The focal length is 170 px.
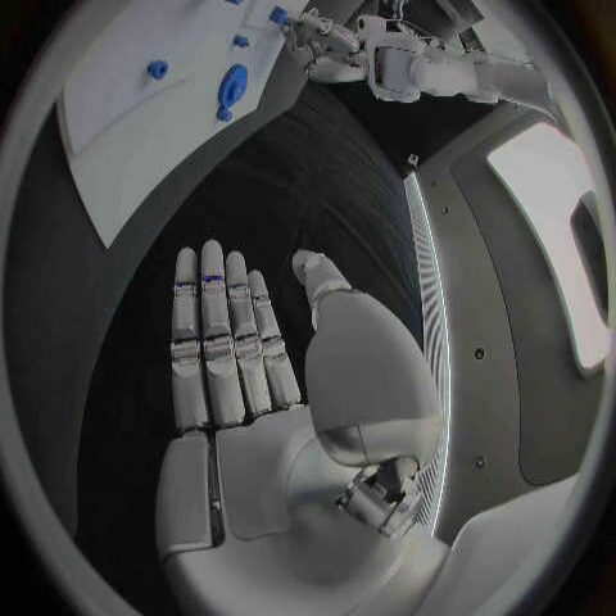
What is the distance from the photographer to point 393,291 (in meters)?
1.163

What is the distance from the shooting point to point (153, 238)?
219mm

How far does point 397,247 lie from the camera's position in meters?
1.373

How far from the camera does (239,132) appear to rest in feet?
1.038

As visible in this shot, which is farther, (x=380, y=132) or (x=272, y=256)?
(x=380, y=132)

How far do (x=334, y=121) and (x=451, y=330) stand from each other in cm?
200.1

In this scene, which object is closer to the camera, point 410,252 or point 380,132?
point 410,252

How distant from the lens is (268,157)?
82.8cm

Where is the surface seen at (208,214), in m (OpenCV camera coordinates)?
(-0.384, -0.299, 0.596)

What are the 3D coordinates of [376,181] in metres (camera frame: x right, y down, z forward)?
(0.761, -1.051, 1.524)

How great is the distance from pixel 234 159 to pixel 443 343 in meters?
1.733

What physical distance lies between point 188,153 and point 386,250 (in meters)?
1.366

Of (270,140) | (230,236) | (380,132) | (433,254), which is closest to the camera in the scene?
(230,236)

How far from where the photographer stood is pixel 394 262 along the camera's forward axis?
1278 mm

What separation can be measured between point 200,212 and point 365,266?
36.83 inches

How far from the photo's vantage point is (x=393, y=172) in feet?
6.579

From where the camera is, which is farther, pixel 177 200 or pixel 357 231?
pixel 357 231

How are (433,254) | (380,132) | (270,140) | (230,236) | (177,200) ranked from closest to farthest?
(177,200) < (230,236) < (270,140) < (433,254) < (380,132)

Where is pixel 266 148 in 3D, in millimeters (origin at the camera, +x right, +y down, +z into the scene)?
(-219, -749, 836)

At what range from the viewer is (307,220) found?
0.869 meters

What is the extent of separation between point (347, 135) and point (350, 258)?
4.487 feet

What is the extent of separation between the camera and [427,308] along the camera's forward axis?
1284mm

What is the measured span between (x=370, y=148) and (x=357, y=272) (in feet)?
5.742
